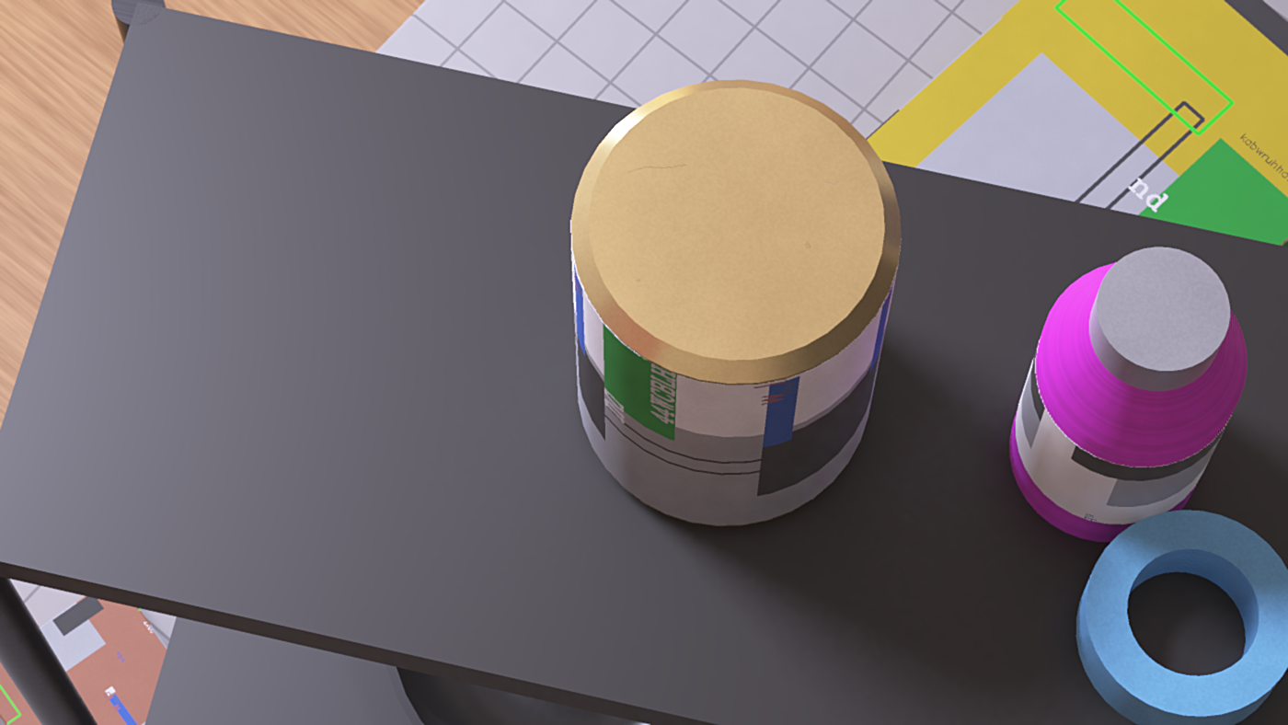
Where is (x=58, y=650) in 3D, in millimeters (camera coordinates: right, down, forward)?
(-244, 120, 1369)

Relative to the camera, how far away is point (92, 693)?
1.36 meters

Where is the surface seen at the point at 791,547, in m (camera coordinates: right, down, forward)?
(0.037, 0.046, 0.821)

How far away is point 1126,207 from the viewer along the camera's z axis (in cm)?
145.1

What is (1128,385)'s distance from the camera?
0.75m

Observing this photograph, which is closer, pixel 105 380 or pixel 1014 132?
pixel 105 380

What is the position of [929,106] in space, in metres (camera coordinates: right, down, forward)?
(0.128, -0.114, 1.468)

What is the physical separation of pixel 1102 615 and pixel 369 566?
0.594 ft

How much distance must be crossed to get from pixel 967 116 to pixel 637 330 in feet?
2.51

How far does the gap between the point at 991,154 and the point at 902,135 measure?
0.04 m

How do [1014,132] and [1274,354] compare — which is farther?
[1014,132]

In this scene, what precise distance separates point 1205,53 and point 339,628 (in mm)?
769

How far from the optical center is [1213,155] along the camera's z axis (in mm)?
1460

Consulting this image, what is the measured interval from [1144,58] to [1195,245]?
25.25 inches

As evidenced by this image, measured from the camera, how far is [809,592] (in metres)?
0.82

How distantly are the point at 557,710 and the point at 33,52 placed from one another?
46.65 inches

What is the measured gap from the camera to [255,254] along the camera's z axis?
2.782 ft

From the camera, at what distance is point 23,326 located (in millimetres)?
2095

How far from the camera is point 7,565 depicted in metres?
0.82

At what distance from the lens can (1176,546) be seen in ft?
2.63
